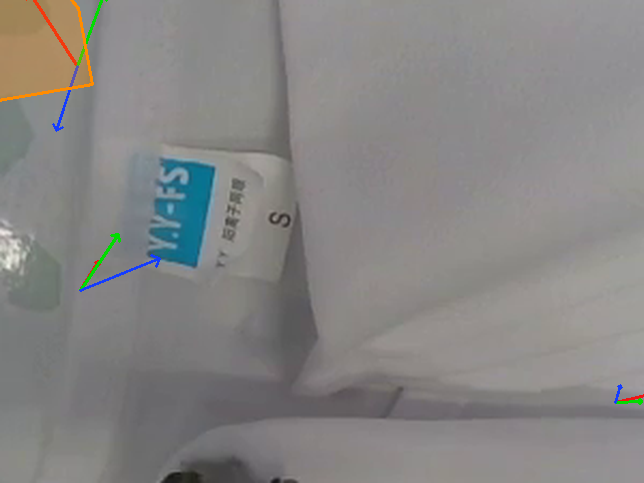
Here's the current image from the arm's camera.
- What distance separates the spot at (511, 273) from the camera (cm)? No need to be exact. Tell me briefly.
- The spot at (511, 273) sits 17 centimeters from the camera.
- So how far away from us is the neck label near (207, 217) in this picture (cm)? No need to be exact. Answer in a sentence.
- The distance from the camera to the neck label near (207, 217) comes out to 16 centimeters.
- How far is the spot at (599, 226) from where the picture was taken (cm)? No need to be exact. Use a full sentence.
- The range from the camera to the spot at (599, 226) is 17 centimeters.
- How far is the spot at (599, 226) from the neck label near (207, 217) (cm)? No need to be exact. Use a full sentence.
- distance from the spot at (599, 226) to the neck label near (207, 217) is roughly 8 centimeters
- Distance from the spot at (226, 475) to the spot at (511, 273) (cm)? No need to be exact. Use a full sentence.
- The distance separating the spot at (511, 273) and the spot at (226, 475) is roughly 7 centimeters.
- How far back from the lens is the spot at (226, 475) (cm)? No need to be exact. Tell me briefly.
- The depth of the spot at (226, 475) is 17 centimeters.
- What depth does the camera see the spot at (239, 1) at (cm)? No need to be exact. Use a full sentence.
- The spot at (239, 1) lies at roughly 15 centimeters from the camera.
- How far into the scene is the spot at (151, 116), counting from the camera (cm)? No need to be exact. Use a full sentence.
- Along the camera's viewing axis, the spot at (151, 116) is 15 centimeters out.
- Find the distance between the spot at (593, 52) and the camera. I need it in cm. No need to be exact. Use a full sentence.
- Looking through the camera, the spot at (593, 52) is about 16 centimeters away.
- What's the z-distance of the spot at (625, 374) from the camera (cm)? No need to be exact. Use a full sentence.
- The distance between the lens and the spot at (625, 374) is 18 centimeters.
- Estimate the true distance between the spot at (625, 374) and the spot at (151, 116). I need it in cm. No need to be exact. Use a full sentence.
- In the real scene, the spot at (625, 374) and the spot at (151, 116) are separated by 11 centimeters, point to point.
